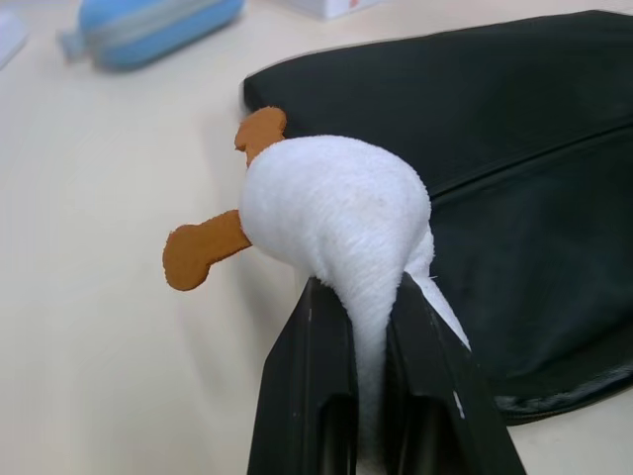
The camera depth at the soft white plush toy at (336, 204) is 7.3 cm.
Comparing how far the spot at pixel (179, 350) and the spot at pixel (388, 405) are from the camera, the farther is the spot at pixel (179, 350).
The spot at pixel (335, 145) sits 8.4 cm from the camera.
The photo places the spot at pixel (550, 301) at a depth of 15.2 cm.
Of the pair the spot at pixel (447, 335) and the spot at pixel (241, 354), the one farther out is the spot at pixel (241, 354).
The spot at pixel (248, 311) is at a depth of 17.8 cm.
